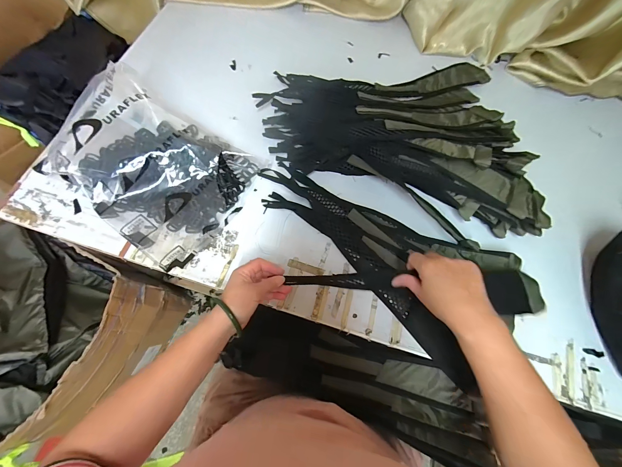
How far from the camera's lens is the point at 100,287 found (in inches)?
33.77

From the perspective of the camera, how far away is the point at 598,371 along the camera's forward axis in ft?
1.505

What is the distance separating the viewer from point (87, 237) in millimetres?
495

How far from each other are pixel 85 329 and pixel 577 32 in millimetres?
1409

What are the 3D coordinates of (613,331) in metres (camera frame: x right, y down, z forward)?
(0.511, 0.166, 0.455)

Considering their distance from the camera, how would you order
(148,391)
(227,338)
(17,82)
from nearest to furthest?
(148,391) < (227,338) < (17,82)

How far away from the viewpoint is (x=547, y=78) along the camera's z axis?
0.664 m

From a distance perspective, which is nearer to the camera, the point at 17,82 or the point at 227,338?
the point at 227,338

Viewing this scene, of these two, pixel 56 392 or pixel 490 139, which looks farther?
pixel 56 392

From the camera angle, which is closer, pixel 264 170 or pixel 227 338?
pixel 227 338

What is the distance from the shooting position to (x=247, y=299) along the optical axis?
0.407 meters

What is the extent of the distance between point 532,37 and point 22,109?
4.273 ft

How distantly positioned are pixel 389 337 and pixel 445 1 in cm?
82.7

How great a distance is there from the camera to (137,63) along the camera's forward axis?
64.1 cm

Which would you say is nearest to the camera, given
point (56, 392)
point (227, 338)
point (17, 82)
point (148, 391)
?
point (148, 391)

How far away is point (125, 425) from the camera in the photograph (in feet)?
0.989

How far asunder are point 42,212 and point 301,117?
538 mm

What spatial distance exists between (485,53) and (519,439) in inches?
32.71

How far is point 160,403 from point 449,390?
43.1 cm

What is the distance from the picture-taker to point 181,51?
675 mm

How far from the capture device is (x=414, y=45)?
0.725 metres

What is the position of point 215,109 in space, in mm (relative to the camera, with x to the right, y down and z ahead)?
(-224, -290, 630)

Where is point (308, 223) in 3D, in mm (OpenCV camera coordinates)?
(-6, -20, 532)
